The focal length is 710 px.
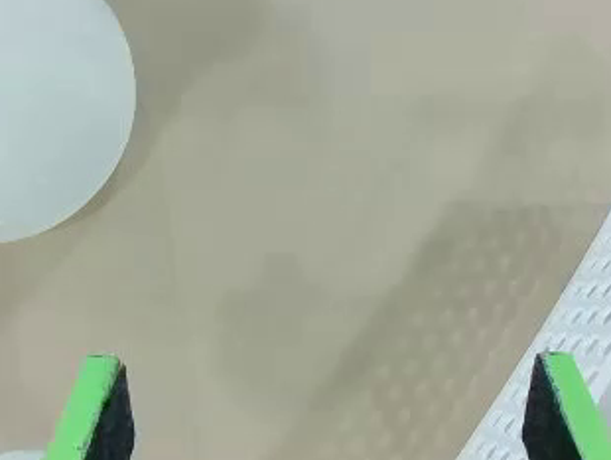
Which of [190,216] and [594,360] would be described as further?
[190,216]

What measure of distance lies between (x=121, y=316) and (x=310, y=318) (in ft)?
0.229

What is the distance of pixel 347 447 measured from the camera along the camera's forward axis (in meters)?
0.265

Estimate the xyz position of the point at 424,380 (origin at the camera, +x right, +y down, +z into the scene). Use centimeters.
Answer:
(4.6, 5.9, 27.2)

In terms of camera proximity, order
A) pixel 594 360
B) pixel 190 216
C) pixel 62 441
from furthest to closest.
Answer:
pixel 190 216
pixel 594 360
pixel 62 441

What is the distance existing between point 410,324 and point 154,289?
3.85 inches

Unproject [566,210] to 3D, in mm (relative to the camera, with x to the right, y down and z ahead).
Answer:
(110, -7, 287)

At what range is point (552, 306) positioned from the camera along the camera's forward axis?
0.283m

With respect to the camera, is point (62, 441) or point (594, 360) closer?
point (62, 441)

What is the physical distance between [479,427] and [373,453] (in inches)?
1.75

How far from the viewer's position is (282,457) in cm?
26.1

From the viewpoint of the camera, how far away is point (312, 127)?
0.270 metres

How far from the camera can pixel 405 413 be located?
0.884 feet

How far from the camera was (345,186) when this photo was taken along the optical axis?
0.271m

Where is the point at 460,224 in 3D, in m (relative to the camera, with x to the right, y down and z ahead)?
(0.061, -0.002, 0.278)

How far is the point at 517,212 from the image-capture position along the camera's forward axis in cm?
28.3

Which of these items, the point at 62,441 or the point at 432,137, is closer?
the point at 62,441

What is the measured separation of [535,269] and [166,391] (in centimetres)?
15.4

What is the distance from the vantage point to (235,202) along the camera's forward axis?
0.263 metres

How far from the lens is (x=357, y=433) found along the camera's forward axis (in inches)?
10.47

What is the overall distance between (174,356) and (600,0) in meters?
0.240

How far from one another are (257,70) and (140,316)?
102 mm

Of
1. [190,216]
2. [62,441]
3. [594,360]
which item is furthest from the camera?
[190,216]
